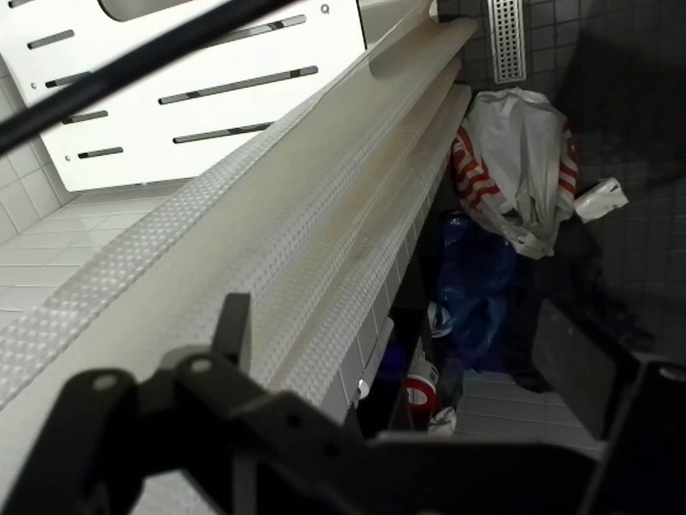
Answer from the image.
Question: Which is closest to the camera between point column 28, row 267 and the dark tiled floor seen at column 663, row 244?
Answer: point column 28, row 267

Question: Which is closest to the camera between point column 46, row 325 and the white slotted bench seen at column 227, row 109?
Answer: point column 46, row 325

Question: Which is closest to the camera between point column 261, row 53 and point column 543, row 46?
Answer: point column 261, row 53

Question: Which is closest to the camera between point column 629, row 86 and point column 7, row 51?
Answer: point column 7, row 51

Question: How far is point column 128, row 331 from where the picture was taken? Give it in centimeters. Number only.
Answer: 33.3

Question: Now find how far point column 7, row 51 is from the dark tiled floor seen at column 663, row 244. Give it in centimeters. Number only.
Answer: 190.0

